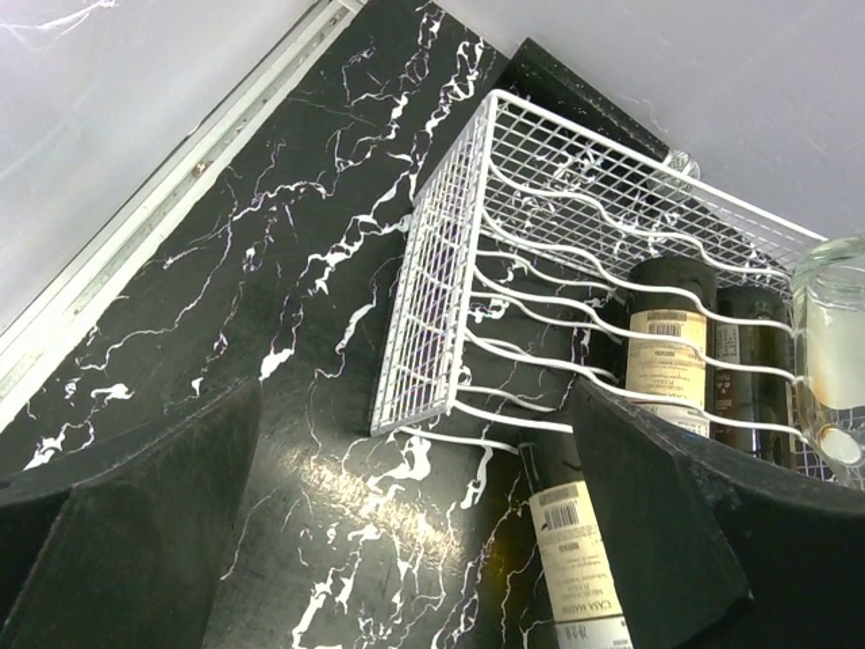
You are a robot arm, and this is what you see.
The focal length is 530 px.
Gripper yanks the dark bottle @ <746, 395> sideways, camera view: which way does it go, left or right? Left
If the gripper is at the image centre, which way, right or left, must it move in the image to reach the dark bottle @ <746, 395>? Right
